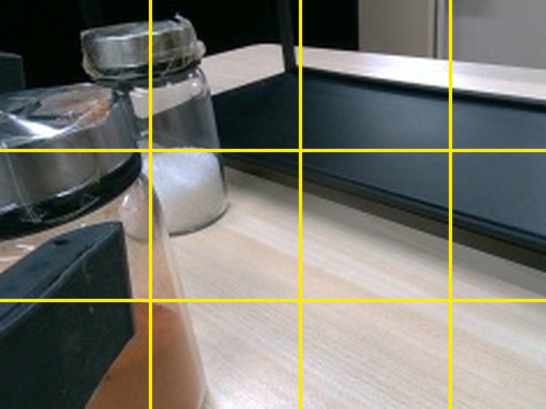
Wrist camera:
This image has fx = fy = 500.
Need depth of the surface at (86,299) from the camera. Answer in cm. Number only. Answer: 6.5
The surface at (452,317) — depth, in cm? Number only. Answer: 19.3
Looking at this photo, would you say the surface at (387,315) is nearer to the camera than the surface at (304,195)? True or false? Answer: true
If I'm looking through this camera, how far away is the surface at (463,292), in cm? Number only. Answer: 20.6
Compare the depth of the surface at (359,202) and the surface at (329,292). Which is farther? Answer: surface at (359,202)
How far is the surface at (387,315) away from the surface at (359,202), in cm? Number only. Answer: 10.0
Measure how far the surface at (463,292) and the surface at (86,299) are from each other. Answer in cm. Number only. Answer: 17.6
